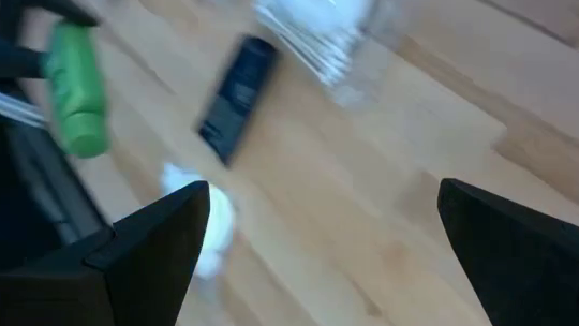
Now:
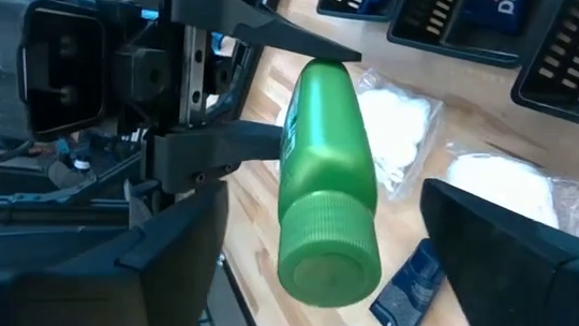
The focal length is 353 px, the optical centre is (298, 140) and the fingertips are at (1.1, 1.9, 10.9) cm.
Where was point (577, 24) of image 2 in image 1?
out of view
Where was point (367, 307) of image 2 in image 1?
[194, 131]
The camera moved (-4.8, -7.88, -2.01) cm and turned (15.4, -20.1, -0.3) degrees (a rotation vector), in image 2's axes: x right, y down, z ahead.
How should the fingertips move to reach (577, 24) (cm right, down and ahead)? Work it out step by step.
Match in image 1: out of view, so can't triangulate
Depth ≈ 19.8 cm
Right of the camera ≈ 15.9 cm
Down from the camera ≈ -6.6 cm
From the fingertips = (right, down, depth) − fingertips = (15.9, -6.6, 19.8) − (1.1, 1.9, 10.9) = (14.8, -8.5, 8.9) cm
Between the fingers? no
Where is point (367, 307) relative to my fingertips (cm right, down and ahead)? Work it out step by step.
Match in image 1: (194, 131)
Lens distortion: small
With the camera's turn undone = (194, 131) rotated by (-15.4, 20.1, 0.3) degrees = (320, 227)
Shift in y = 227 − 307 = -80 px
Pixels from centre = 227 − 140 = 87 px
Depth = (focal length × move down − pixels from centre × move ahead) / shift = (353 × (-7.88) − 87 × (-2.01)) / (-80) = (-2781.64 − (-174.87)) / (-80) = -2606.77 / (-80) = 32.6 cm
Right of the camera = (x − centre x) × depth / focal length = (367 − 298) × 32.6 / 353 = 6.4 cm
Down from the camera = (y − centre y) × depth / focal length = (307 − 140) × 32.6 / 353 = 15.4 cm
From the fingertips = (right, down, depth) − fingertips = (6.4, 15.4, 32.6) − (1.1, 1.9, 10.9) = (5.3, 13.5, 21.7) cm
Between the fingers? no
